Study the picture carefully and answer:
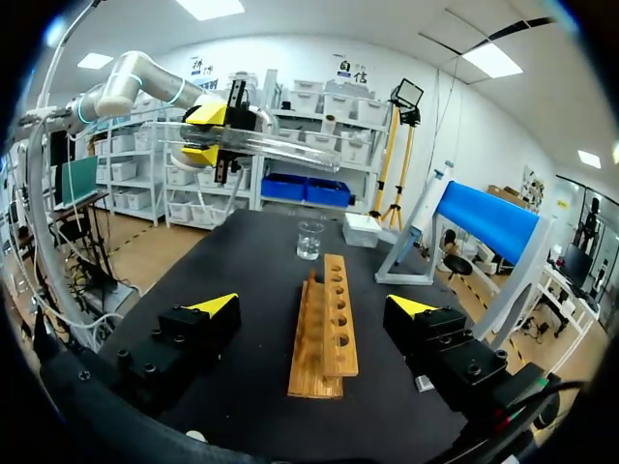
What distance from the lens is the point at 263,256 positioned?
50.3 cm

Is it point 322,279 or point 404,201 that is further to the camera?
point 404,201

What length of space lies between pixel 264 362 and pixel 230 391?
6.8 cm

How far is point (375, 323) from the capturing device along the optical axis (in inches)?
13.02

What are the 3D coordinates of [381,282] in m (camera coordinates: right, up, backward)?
(0.161, -0.134, -0.456)

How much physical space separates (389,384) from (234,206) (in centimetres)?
219.0

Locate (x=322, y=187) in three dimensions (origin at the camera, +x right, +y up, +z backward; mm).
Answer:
(95, 429, -2193)

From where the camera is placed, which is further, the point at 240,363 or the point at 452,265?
the point at 452,265

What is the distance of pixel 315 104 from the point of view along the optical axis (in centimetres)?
171.9

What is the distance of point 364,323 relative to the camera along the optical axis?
0.331m

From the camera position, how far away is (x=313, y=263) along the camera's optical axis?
20.03 inches

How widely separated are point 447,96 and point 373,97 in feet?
3.690

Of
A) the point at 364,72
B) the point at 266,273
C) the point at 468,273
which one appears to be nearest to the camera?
the point at 266,273

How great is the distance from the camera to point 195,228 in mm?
2191

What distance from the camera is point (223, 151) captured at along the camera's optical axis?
0.229 meters

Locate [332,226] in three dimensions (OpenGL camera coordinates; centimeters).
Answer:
(6.9, 0.0, -76.3)

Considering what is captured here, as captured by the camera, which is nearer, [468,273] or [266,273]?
[266,273]

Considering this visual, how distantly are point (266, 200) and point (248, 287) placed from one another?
6.145 feet

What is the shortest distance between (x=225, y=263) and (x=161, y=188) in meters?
2.643

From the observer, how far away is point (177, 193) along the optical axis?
224.9 centimetres

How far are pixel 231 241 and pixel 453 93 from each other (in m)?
3.196

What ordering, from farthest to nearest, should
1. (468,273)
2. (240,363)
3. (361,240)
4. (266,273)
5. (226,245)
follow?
(468,273)
(361,240)
(226,245)
(266,273)
(240,363)

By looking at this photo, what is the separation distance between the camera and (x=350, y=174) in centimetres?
238.9
